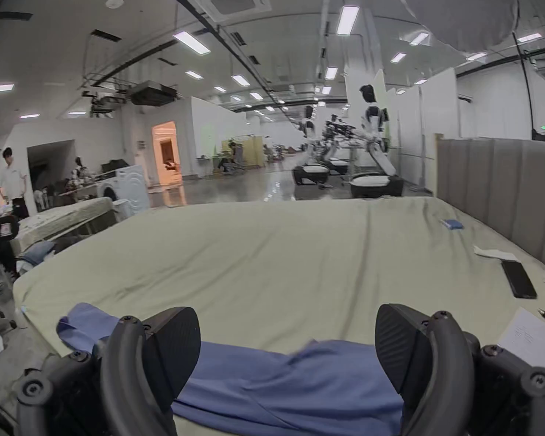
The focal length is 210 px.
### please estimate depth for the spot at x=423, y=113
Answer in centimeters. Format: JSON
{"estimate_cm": 247.0}

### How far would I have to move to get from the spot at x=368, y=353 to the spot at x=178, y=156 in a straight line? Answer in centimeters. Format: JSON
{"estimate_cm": 838.0}

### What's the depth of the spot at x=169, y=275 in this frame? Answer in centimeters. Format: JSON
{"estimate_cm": 52.8}

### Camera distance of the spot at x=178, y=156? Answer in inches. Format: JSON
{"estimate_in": 287.3}

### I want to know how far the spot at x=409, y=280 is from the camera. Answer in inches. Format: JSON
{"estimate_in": 15.6}

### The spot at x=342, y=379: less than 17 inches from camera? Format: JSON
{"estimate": true}

